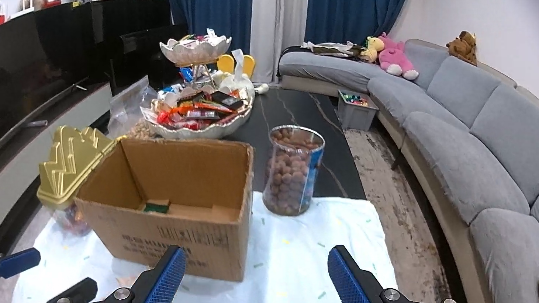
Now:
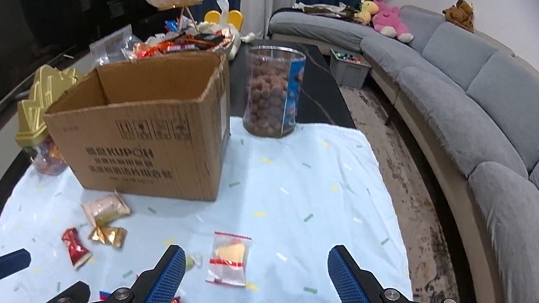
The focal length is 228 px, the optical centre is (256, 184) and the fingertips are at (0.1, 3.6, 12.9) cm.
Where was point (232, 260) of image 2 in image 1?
out of view
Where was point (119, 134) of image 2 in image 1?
[159, 234]
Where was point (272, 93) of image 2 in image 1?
[293, 179]
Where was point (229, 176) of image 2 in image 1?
[253, 257]
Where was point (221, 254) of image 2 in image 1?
out of view
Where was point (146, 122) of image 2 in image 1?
[187, 232]
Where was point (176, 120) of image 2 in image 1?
[216, 235]
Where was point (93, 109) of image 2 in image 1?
[133, 212]
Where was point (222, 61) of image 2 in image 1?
[250, 160]
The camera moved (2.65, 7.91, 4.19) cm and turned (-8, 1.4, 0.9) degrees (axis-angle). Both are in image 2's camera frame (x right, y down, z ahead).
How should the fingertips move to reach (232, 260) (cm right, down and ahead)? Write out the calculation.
Same point in image 1: out of view, so can't triangulate
Depth ≈ 23.7 cm
Right of the camera ≈ -2.7 cm
Down from the camera ≈ 8.2 cm
From the fingertips = (right, down, depth) - fingertips = (-2.7, 8.2, 23.7) - (0.1, 3.6, 12.9) = (-2.8, 4.6, 10.8) cm
Between the fingers? no
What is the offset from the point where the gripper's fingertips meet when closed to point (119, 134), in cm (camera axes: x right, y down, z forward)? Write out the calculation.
Same point in image 1: (159, 234)
Lens distortion: too large to triangulate
Depth ≈ 20.7 cm
Right of the camera ≈ -14.7 cm
Down from the camera ≈ -5.3 cm
From the fingertips = (right, down, depth) - fingertips = (-14.7, -5.3, 20.7) - (0.1, 3.6, 12.9) = (-14.8, -8.9, 7.8) cm
Between the fingers? no
